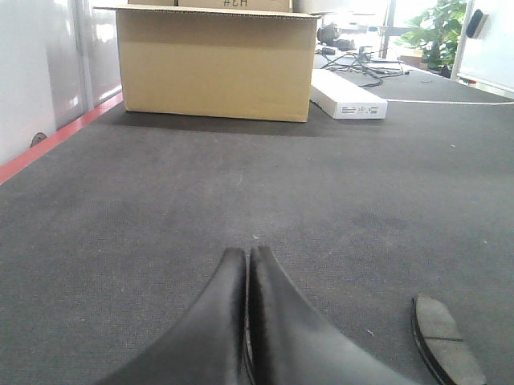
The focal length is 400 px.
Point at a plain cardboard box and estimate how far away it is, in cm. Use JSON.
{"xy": [215, 64], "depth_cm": 93.0}
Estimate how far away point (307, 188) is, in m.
0.61
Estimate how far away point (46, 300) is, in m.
0.36
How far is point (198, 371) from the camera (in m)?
0.06
